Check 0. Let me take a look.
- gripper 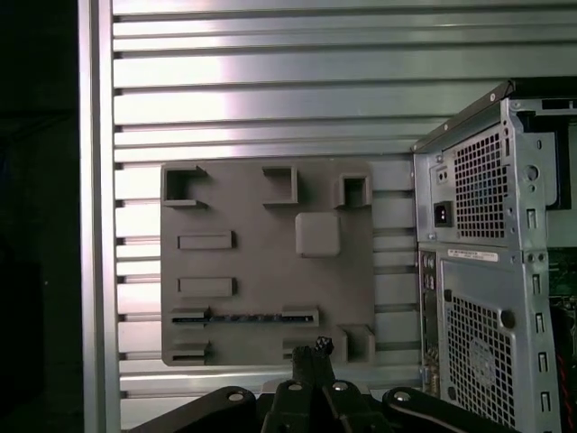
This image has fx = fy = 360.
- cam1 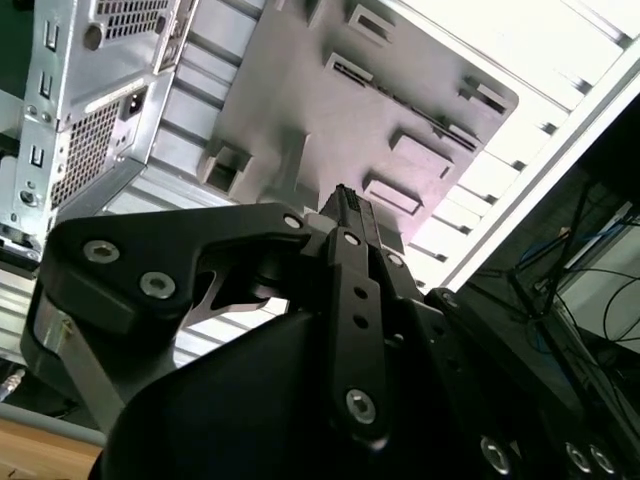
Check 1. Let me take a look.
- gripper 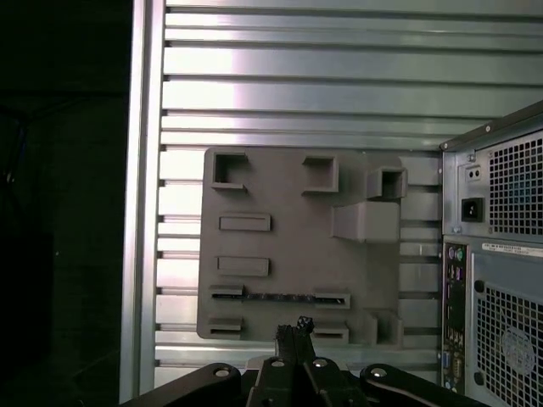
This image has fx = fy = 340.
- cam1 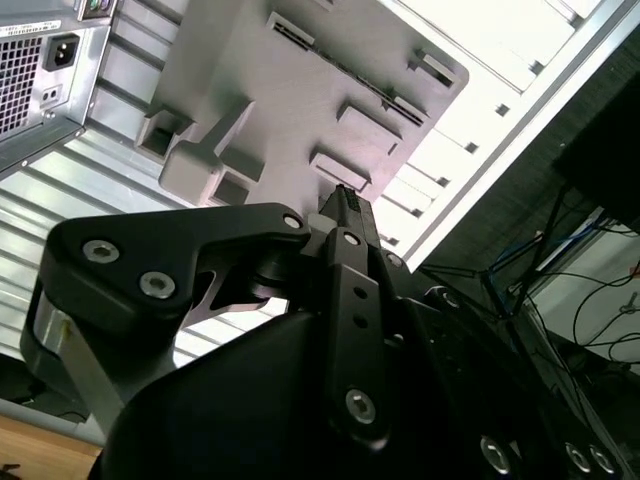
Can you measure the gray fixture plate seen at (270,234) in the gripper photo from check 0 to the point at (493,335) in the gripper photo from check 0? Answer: I get 0.211 metres.
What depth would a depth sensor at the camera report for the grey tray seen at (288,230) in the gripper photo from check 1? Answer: The depth is 0.364 metres.
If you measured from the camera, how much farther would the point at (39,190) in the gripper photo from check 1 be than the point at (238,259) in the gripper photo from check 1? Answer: I'd say 0.814 metres.
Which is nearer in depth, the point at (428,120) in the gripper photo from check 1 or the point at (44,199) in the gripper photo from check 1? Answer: The point at (428,120) in the gripper photo from check 1, by the look of it.
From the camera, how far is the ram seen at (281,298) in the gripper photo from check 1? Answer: The camera is 0.358 metres from the ram seen at (281,298) in the gripper photo from check 1.
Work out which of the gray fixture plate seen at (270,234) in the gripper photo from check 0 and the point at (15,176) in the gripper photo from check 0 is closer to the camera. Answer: The gray fixture plate seen at (270,234) in the gripper photo from check 0, it seems.
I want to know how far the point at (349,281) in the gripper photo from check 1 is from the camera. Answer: Roughly 0.363 metres.
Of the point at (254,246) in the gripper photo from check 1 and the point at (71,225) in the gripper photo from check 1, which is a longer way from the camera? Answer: the point at (71,225) in the gripper photo from check 1
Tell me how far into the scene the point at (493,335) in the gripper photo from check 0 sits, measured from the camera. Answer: 0.234 metres, roughly.
